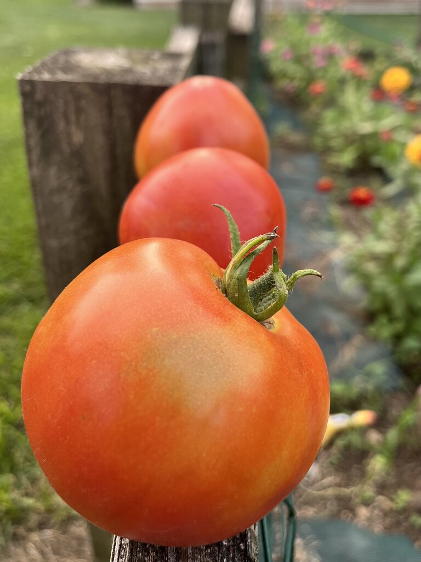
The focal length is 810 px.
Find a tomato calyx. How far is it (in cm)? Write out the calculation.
Pixel: (263, 285)
Edges: (221, 206), (269, 328)
Size in the image = sqrt((269 - 221)^2 + (328 - 206)^2) = 131 px
Real size ≈ 3.8 cm
Distance = focal length * real size / size in the image = 810 * 3.8 / 131 = 23.5 cm
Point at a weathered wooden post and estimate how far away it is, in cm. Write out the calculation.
Pixel: (87, 145)
Edges: (50, 297), (113, 50)
Size in the image = sqrt((113 - 50)^2 + (297 - 50)^2) = 255 px
Real size ≈ 12.4 cm
Distance = focal length * real size / size in the image = 810 * 12.4 / 255 = 39.4 cm
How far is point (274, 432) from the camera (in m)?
0.221
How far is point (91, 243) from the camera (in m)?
0.424
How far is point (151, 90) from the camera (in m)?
0.386
